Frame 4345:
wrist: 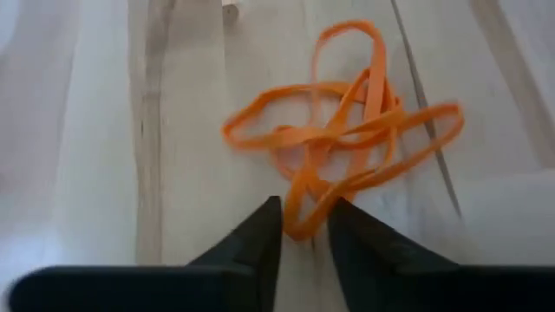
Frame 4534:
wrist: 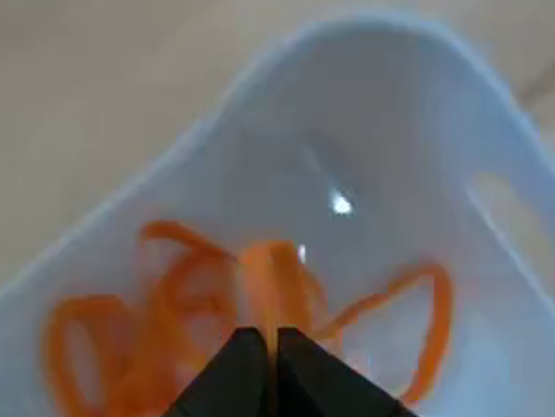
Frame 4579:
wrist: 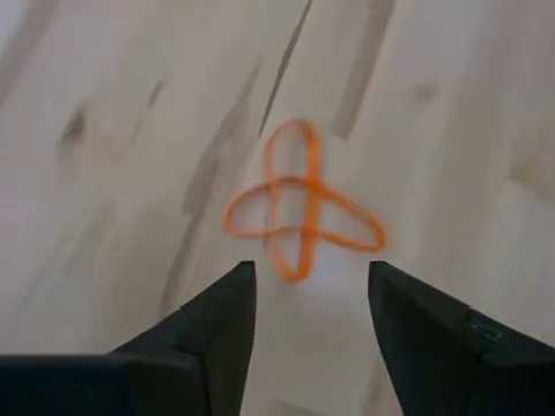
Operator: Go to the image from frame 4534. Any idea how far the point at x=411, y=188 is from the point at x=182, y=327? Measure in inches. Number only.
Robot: 3.0
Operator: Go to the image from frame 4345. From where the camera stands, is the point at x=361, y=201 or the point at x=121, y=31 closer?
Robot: point at x=361, y=201
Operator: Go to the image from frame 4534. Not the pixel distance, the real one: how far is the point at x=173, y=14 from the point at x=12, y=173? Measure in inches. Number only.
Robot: 2.5
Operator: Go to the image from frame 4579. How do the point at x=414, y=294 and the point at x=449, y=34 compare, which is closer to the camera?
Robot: point at x=414, y=294
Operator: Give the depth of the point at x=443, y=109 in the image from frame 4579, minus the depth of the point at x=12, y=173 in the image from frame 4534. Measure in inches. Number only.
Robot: 1.3
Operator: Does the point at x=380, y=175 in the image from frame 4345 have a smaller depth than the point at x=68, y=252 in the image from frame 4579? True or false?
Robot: true
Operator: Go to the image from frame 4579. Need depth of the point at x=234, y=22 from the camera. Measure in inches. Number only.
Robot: 7.8
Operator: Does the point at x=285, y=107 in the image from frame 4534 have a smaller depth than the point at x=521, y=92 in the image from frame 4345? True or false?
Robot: false
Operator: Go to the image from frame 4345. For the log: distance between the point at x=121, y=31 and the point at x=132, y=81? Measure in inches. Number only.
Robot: 1.5
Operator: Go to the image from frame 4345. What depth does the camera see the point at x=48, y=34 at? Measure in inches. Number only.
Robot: 6.5
